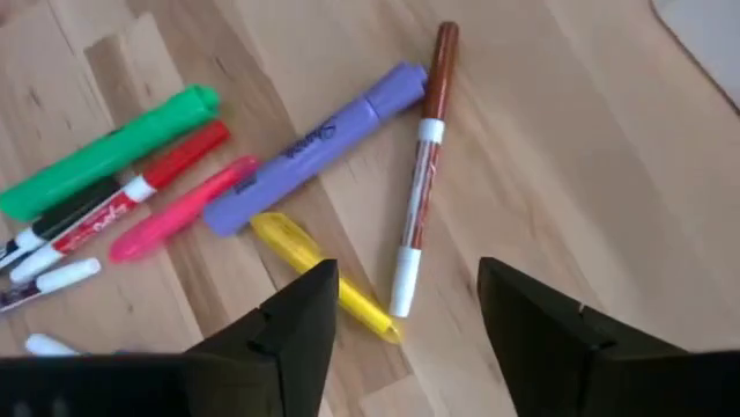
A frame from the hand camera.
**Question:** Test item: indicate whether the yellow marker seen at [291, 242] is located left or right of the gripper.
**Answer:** left

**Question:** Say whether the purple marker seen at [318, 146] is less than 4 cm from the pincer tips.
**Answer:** No

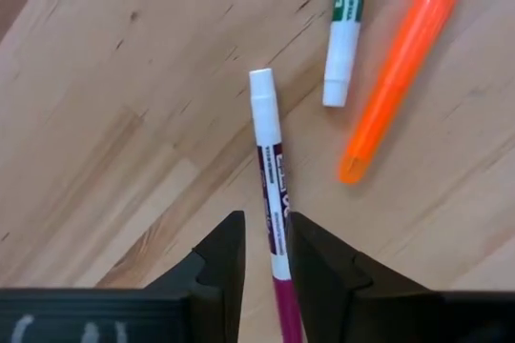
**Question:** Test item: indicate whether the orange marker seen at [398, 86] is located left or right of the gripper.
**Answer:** right

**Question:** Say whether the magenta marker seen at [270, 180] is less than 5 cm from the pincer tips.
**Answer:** Yes

